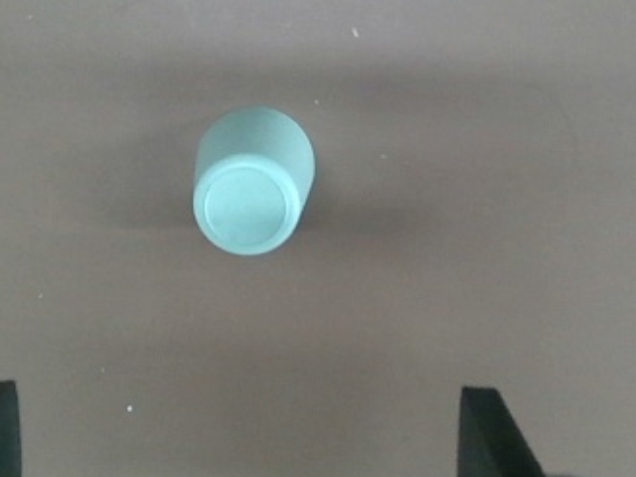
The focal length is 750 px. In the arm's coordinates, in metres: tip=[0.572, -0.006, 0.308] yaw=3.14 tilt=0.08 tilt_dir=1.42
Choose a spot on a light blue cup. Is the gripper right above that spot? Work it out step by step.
Light blue cup: pixel (256, 157)
Going straight down, the gripper lands at: (277, 155)
Error right in the picture ≈ -0.011 m
Error up in the picture ≈ 0.002 m
Picture right, in the arm's axes = (cos(yaw), sin(yaw)) = (cos(3.14), sin(3.14)) = (-1.000, 0.002)
Picture up, in the arm's axes = (-sin(yaw), cos(yaw)) = (-0.002, -1.000)
Move = error right · picture right + error up · picture up = -0.011 · (-1.000, 0.002) + 0.002 · (-0.002, -1.000) = (0.011, -0.002) m
New position = tip + move = (0.572, -0.006) + (0.011, -0.002) = (0.583, -0.008) m
Length of the move = √(0.011² + (-0.002)²) = 0.011 m
Lined up (within 0.02 m)? 0.011 < 0.02, so yes
